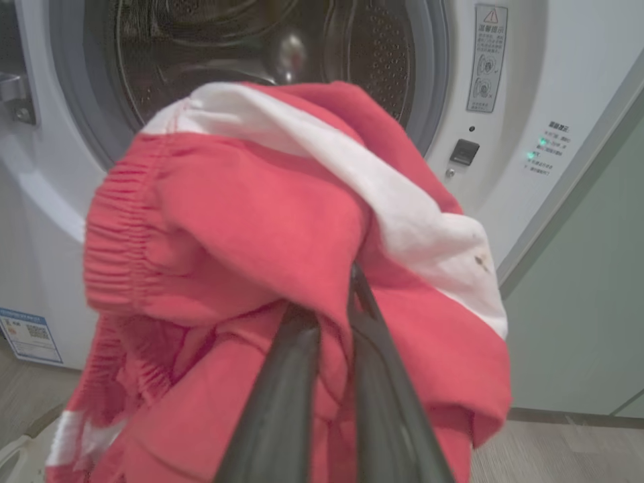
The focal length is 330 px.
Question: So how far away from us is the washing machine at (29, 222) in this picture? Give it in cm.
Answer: 35.3 centimetres

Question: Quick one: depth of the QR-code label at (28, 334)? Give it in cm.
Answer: 46.4 centimetres

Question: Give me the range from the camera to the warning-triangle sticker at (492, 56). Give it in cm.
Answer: 25.8 centimetres

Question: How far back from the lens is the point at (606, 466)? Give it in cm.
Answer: 60.5 centimetres

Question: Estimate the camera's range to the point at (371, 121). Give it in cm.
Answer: 11.4 centimetres

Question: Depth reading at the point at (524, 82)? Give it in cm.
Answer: 25.8 centimetres

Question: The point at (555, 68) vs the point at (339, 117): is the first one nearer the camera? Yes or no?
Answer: no

